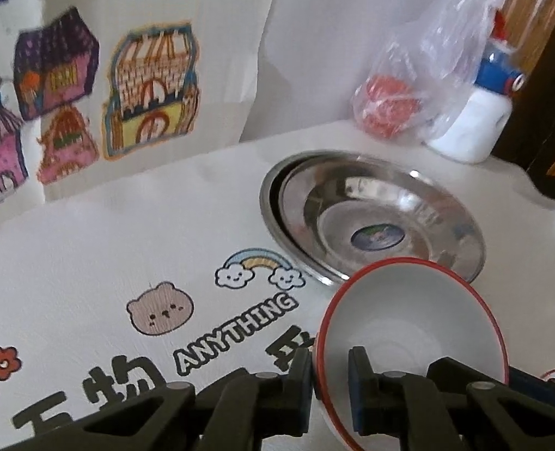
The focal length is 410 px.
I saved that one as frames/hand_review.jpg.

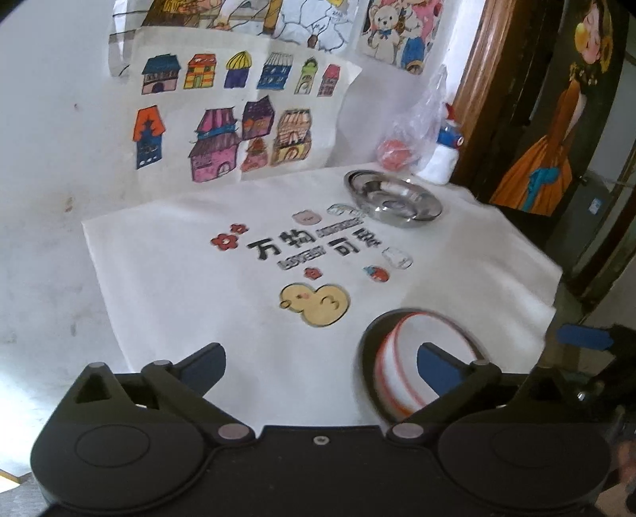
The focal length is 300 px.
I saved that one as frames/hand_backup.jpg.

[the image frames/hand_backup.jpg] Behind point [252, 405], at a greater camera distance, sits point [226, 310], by 6.0 centimetres.
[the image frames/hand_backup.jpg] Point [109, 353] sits 43.4 centimetres from the camera.
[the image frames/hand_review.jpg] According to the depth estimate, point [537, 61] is 44.2 centimetres from the camera.
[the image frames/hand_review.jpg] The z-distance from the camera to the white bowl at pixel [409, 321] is 15.6 centimetres.
